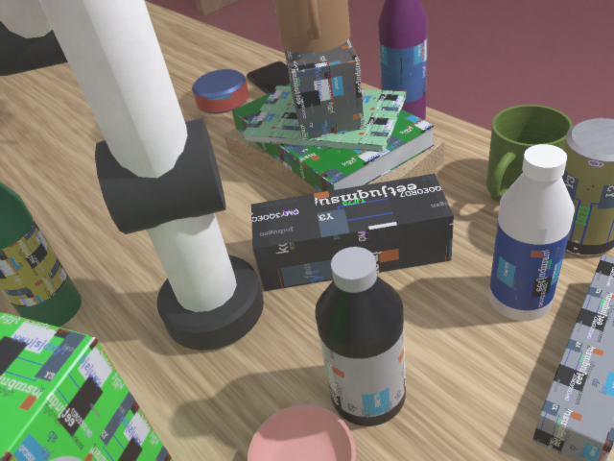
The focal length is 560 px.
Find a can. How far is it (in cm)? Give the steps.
Pixel: (221, 90)
Endpoints: (195, 97), (247, 84)
Size in pixels = sqrt((247 - 195)^2 + (97 - 84)^2) = 54 px
Physical size: about 8.2 cm
Distance = focal length * physical size / size in pixels = 560 * 8.2 / 54 = 85.0 cm
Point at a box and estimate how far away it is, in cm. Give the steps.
Pixel: (326, 91)
Endpoints: (321, 52), (335, 134)
Size in pixels = sqrt((335 - 321)^2 + (134 - 52)^2) = 83 px
Physical size: about 9.2 cm
Distance = focal length * physical size / size in pixels = 560 * 9.2 / 83 = 62.1 cm
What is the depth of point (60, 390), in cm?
27.3
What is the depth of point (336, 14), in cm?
60.7
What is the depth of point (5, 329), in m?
0.302
